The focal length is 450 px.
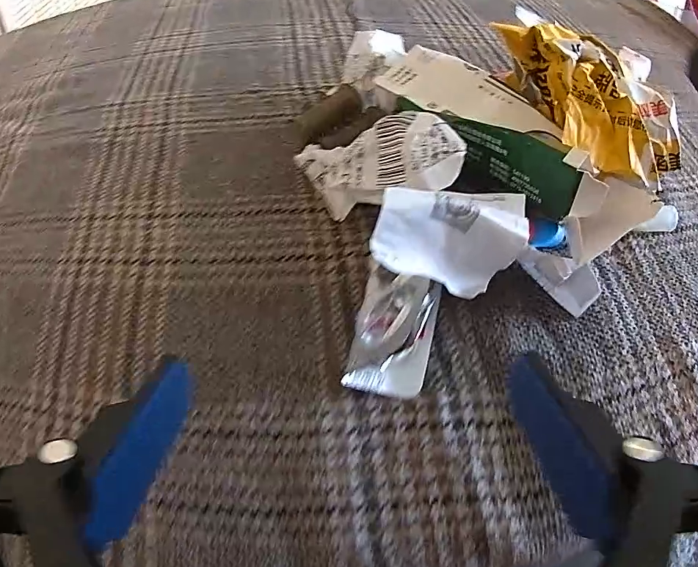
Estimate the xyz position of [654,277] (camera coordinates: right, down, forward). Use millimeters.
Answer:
(150, 1, 187)

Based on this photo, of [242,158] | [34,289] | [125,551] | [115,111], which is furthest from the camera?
[115,111]

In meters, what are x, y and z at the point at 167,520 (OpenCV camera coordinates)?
(-0.061, 0.081, 0.129)

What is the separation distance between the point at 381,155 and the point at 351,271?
49 millimetres

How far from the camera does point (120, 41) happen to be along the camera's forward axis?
12.29 inches

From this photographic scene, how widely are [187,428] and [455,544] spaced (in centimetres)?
9.9

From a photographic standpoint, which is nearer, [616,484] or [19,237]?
[616,484]

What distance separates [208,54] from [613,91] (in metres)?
0.271

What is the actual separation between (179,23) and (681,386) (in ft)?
1.422

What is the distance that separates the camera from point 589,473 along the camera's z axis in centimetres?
7.2

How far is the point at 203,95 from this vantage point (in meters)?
0.259

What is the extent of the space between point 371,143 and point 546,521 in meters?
0.160

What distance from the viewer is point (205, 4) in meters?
0.350

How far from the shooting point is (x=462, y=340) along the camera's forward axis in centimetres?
17.0

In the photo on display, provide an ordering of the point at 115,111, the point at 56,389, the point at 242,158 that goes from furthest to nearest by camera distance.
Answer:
the point at 115,111, the point at 242,158, the point at 56,389

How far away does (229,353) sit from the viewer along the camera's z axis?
16.5cm

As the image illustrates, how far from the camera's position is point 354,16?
1.080 ft

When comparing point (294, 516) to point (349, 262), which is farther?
point (349, 262)

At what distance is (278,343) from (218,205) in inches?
3.11

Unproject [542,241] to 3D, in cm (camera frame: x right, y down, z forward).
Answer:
(7.3, -1.5, 15.8)

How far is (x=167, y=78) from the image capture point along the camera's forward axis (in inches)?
10.75

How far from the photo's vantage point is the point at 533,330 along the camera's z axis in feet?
0.565

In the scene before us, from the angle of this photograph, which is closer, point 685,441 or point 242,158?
point 685,441
